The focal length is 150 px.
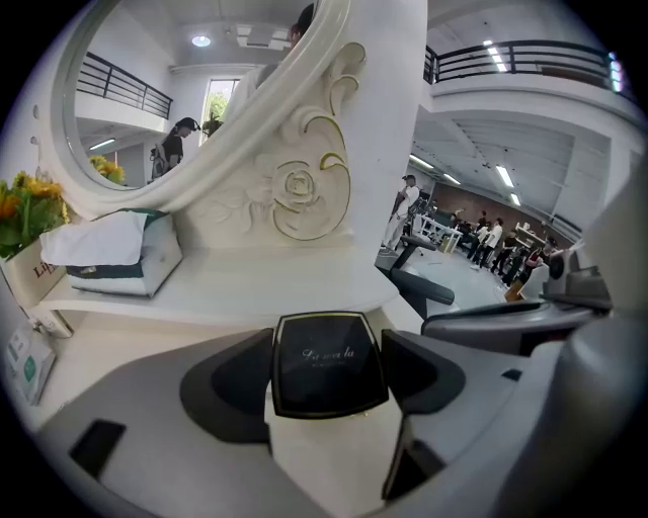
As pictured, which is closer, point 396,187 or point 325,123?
point 325,123

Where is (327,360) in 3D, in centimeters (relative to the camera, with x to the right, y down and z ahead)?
(0.0, 6.3, 8.5)

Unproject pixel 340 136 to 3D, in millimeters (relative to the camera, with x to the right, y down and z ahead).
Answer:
(19, -167, 174)

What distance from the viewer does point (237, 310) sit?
12.6 centimetres

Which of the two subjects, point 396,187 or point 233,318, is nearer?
point 233,318

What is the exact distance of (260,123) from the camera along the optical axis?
5.15 inches

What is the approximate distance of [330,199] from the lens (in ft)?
0.726

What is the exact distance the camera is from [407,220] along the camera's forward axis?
3.251 metres

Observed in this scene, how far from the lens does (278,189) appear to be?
6.98 inches

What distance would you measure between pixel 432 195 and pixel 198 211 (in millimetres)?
6334

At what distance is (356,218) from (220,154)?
24.7 centimetres

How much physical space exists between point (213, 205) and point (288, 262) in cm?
12.9

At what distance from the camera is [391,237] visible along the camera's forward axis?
3193 mm

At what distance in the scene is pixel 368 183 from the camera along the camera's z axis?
0.271 metres

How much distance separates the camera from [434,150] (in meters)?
3.215

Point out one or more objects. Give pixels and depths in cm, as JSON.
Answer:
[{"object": "black compact", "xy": [328, 362], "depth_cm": 8.4}]

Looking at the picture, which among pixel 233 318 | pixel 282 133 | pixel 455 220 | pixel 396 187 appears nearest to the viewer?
pixel 233 318

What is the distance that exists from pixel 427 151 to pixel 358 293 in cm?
544.6
